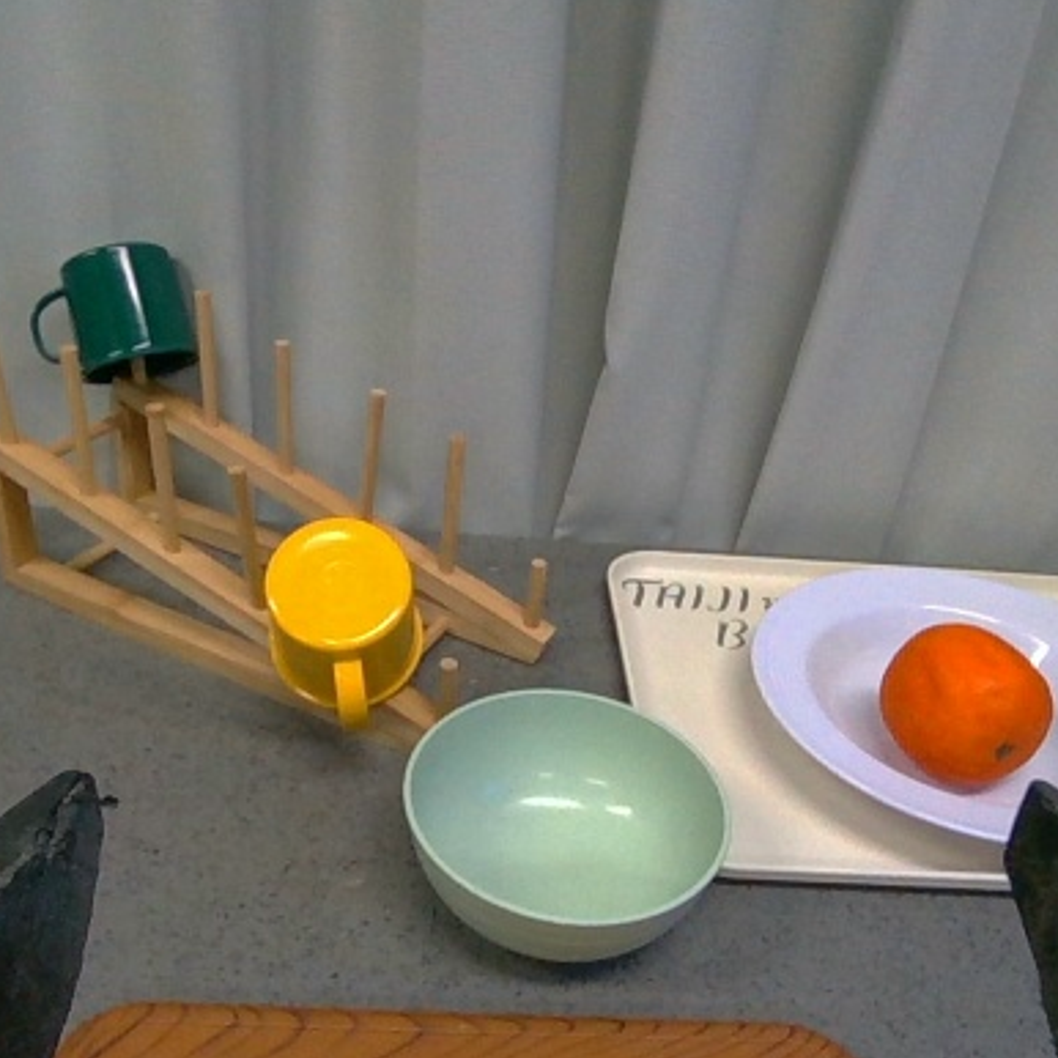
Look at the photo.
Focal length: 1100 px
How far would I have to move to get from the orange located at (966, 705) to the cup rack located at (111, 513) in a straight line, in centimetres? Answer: approx. 44.6 centimetres
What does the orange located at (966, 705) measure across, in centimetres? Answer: approx. 8.0 centimetres
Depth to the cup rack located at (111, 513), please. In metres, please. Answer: approx. 0.591 metres
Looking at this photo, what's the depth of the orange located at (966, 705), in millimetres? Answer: approx. 519 millimetres
